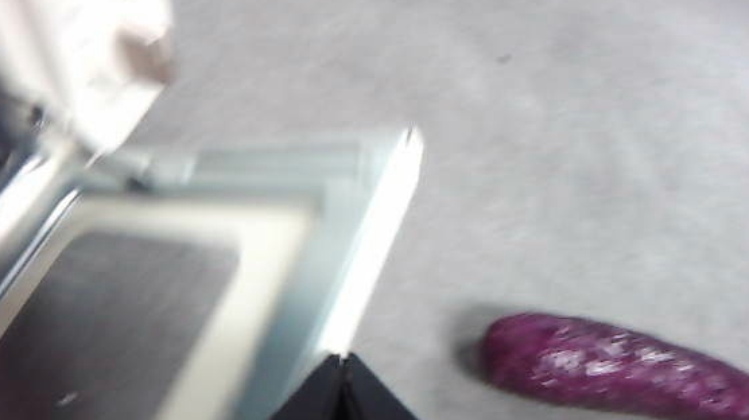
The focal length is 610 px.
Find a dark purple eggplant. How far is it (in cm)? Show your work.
Pixel: (569, 361)
Opposite edges: (618, 409), (633, 331)
Size in pixels = √((633 − 618)² + (409 − 331)²) = 79 px
True size ≈ 3.4 cm
Distance = focal length × true size ÷ size in pixels = 610 × 3.4 ÷ 79 = 26.3 cm
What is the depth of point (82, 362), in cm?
26.5
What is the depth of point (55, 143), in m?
0.237
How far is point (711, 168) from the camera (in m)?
0.357
